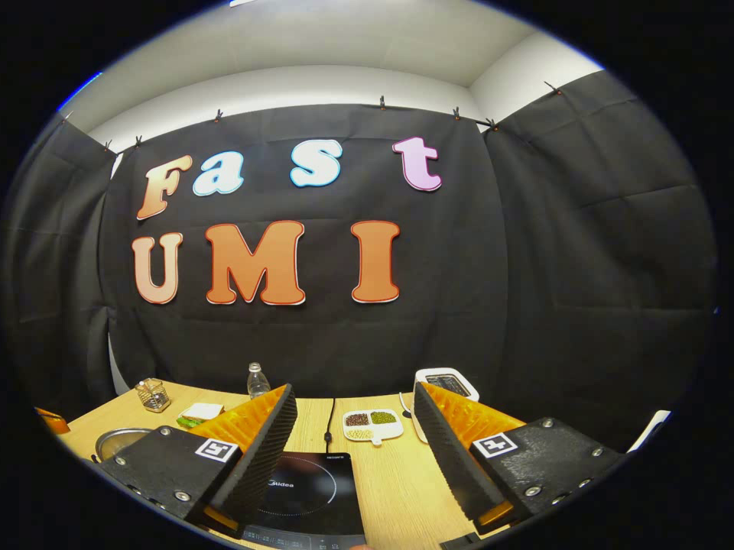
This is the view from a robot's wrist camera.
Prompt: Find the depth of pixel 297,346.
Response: ~78.4cm.

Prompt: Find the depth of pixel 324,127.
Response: ~84.4cm.

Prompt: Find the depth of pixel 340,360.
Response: ~80.0cm.

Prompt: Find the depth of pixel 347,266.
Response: ~81.7cm.

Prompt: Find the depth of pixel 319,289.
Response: ~79.9cm.

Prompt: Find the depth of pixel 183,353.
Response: ~71.4cm.

